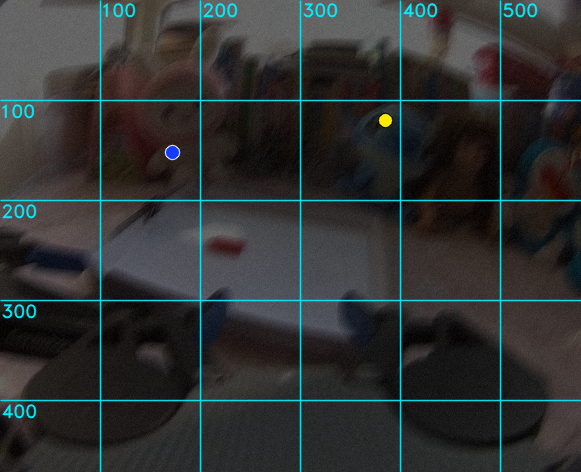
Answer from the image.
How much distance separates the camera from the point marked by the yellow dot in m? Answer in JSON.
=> {"value_m": 0.388}
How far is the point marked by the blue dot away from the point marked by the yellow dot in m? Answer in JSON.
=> {"value_m": 0.378}
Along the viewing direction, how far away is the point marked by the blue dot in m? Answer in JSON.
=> {"value_m": 0.456}
